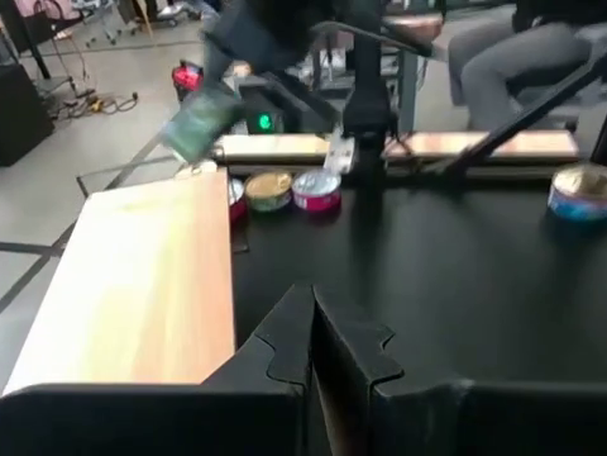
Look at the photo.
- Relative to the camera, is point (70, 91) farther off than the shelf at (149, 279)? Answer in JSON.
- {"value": true}
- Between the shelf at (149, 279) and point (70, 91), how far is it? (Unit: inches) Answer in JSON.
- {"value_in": 179.0}
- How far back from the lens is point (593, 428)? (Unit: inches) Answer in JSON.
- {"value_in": 1.4}
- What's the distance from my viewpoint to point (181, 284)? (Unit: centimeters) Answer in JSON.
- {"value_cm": 40.4}
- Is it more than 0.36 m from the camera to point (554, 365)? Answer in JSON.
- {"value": true}
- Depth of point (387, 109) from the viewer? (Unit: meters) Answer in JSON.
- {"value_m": 0.659}
